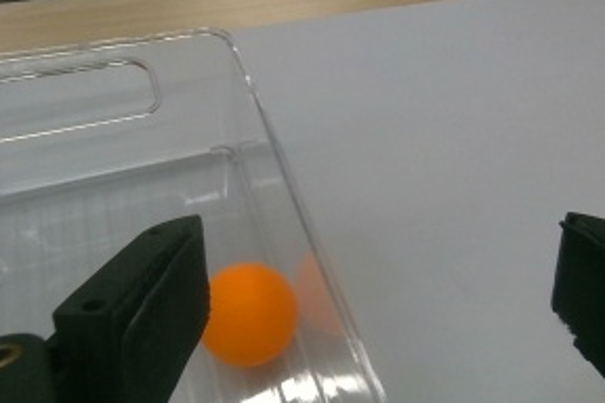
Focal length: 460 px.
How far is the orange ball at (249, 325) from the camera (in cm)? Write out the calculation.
True span: about 3.9 cm
Edge pixels: (244, 366), (259, 262)
Apparent span = sqrt((259 - 244)^2 + (366 - 262)^2) = 105 px
Depth = focal length * true span / apparent span = 460 * 3.9 / 105 = 17.1 cm
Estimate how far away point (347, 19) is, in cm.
34.4
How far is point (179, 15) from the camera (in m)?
0.363
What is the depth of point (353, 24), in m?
0.342
